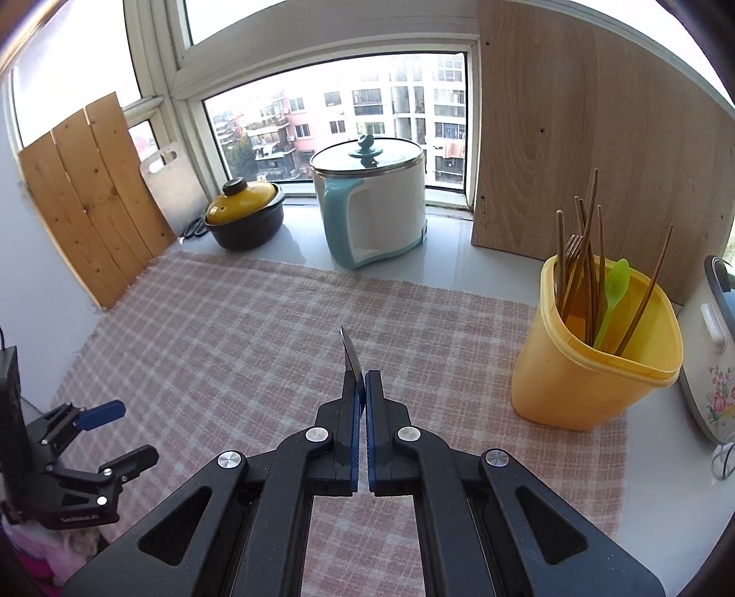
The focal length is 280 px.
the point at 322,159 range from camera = 37.3 centimetres
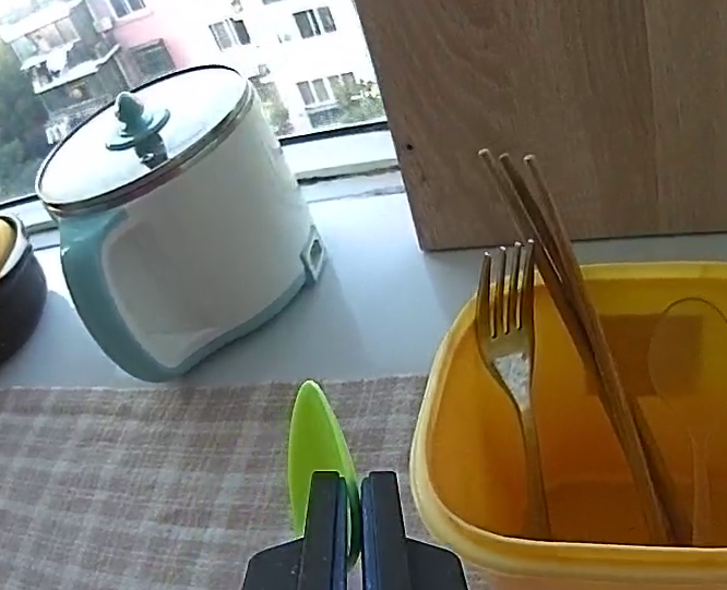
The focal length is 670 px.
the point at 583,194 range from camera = 42.9 centimetres
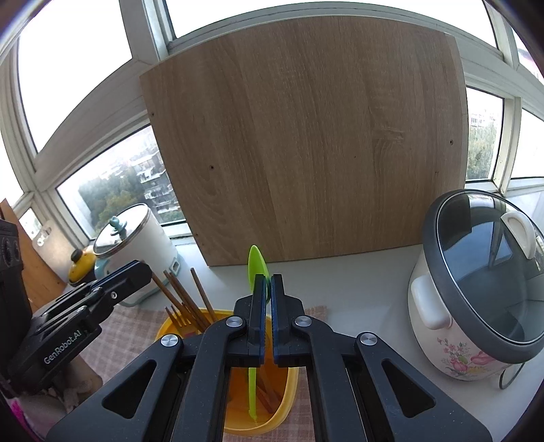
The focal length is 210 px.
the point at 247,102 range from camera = 25.6 centimetres
